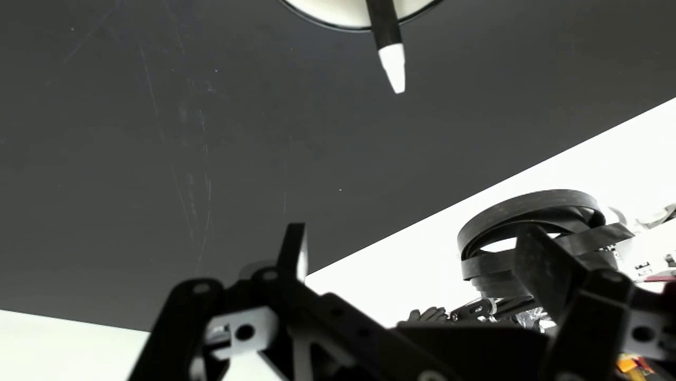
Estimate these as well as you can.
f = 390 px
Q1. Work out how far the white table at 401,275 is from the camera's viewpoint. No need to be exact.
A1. 65 cm.

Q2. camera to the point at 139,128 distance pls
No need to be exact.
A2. 32 cm.

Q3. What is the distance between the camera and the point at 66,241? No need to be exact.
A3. 45 cm.

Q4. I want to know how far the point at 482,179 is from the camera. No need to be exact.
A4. 43 cm.

